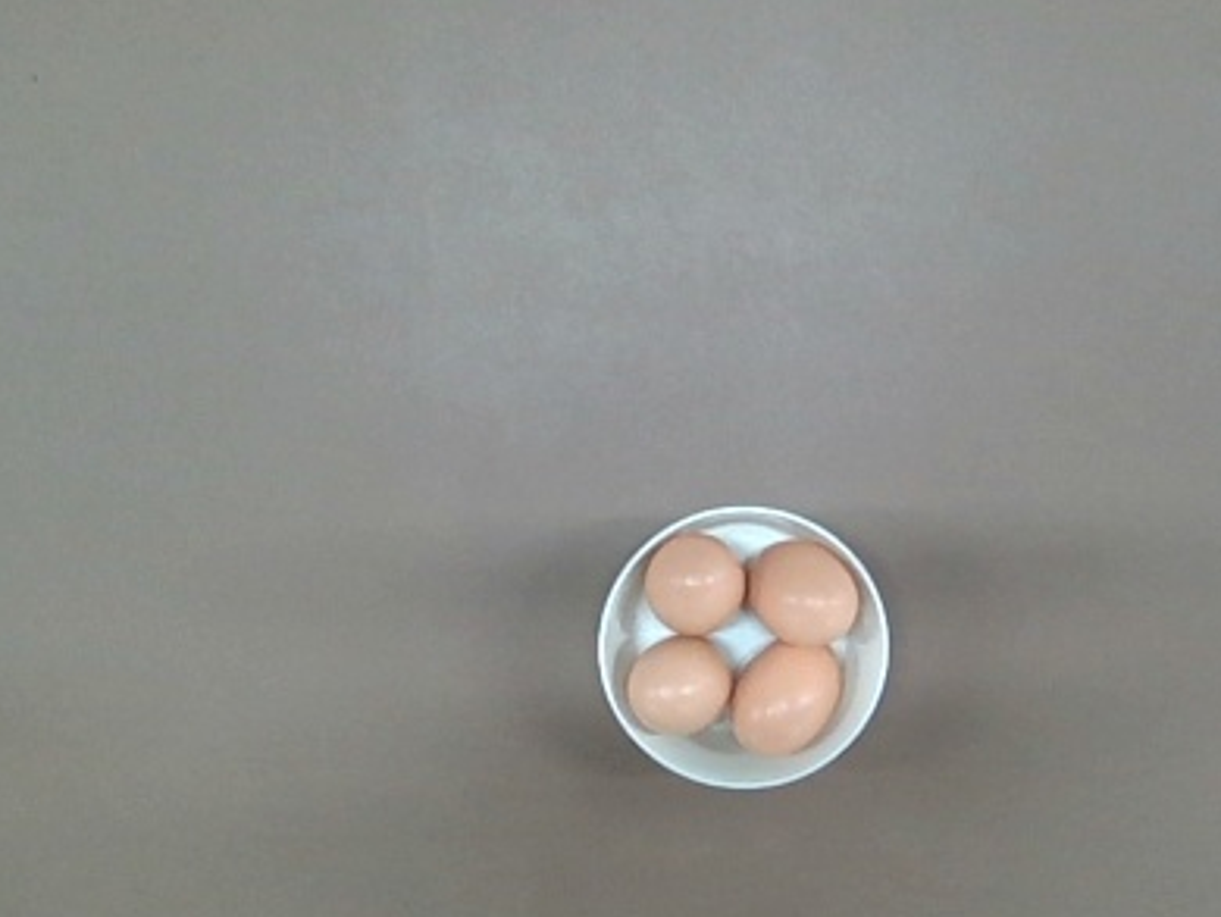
Can I get the width of the white bowl at (x=712, y=758), in inches? Format: JSON -> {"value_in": 4.8}
How wide do my fingers need to spread to hold the topmost egg at (x=693, y=583), in inches? Format: JSON -> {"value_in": 1.6}
For this image, determine the depth of the topmost egg at (x=693, y=583). Answer in inches. Format: JSON -> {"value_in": 19.4}
From this vantage point, how far off is the white bowl at (x=712, y=758), in inches? Format: JSON -> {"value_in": 20.5}
